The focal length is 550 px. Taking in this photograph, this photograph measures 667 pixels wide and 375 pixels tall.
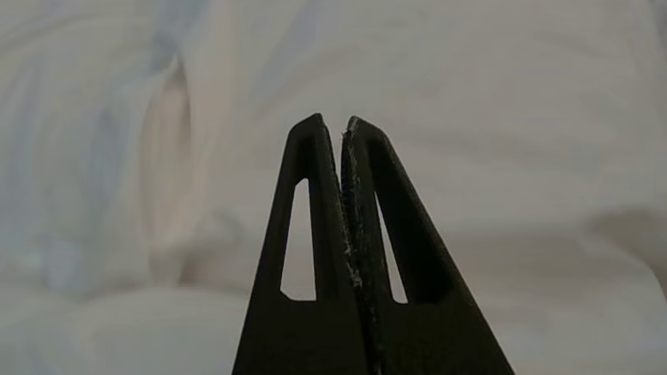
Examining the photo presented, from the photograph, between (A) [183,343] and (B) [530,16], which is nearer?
(A) [183,343]

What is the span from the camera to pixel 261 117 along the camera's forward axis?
31.9 cm

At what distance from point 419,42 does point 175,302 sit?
8.03 inches

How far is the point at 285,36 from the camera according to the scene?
34.3cm

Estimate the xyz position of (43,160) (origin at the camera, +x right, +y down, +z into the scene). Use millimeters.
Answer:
(-195, -18, 358)

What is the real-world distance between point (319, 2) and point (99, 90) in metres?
0.17

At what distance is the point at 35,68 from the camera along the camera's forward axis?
1.294 ft

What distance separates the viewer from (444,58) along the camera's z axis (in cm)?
32.7

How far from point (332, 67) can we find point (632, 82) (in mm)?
181

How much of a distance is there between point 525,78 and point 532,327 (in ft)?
0.46

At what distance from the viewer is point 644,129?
12.95 inches

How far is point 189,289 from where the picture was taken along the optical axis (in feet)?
0.93

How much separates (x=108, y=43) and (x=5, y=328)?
0.792 feet

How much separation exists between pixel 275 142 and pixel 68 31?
0.749 ft

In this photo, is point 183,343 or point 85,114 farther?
point 85,114

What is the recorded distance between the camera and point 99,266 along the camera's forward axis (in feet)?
0.94

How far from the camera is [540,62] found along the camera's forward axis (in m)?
0.33

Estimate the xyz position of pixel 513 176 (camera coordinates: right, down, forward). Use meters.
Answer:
(0.097, -0.006, 0.307)

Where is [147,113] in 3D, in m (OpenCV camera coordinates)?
(-0.109, -0.044, 0.317)

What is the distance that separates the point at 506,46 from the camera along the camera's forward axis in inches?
13.14
